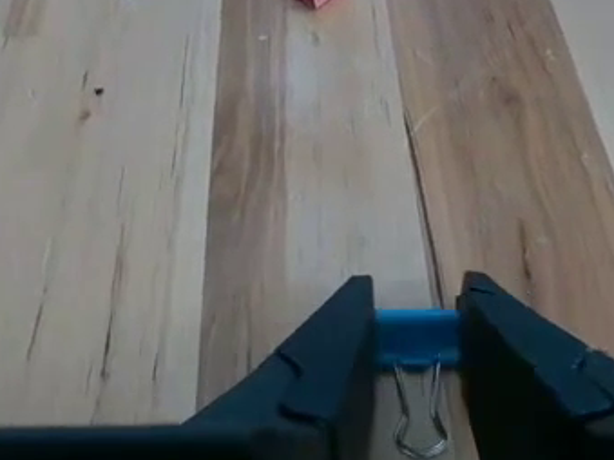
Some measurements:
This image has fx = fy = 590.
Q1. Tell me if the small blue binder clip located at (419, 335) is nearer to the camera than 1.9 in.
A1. no

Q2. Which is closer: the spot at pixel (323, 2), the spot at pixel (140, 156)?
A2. the spot at pixel (140, 156)

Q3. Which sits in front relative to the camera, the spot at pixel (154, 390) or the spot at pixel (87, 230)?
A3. the spot at pixel (154, 390)

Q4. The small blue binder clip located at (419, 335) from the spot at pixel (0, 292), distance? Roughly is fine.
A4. 3 in

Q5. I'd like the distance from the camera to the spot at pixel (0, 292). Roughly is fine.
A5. 5 in

